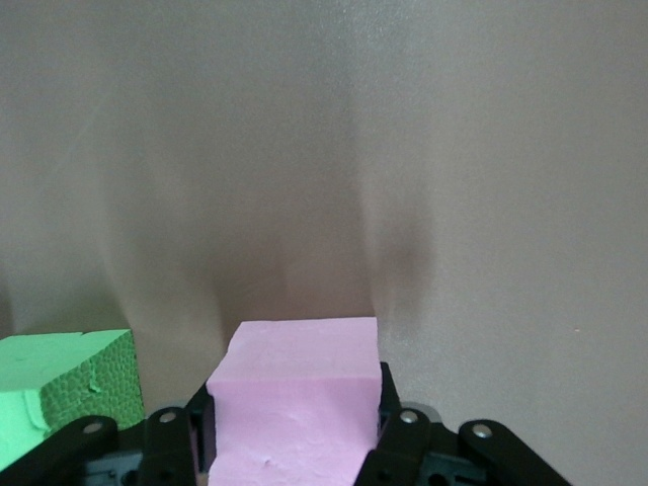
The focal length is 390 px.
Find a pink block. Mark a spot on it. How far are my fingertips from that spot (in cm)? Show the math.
Where the fingertips would meet: pixel (302, 395), depth ≈ 16.4 cm
Pink block: pixel (295, 401), depth ≈ 12.9 cm
Ahead = object depth − fingertip depth = 12.9 − 16.4 = -3.5 cm
Right of the fingertips ≈ 0.0 cm
Down from the fingertips ≈ -1.1 cm
Total distance = √(ahead² + right² + down²) = √((-3.5)² + 0.0² + (-1.1)²) = 3.7 cm
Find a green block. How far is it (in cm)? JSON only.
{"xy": [63, 385], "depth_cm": 14.0}
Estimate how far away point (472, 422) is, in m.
0.111
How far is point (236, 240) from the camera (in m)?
0.177
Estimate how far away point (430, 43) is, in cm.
16.1
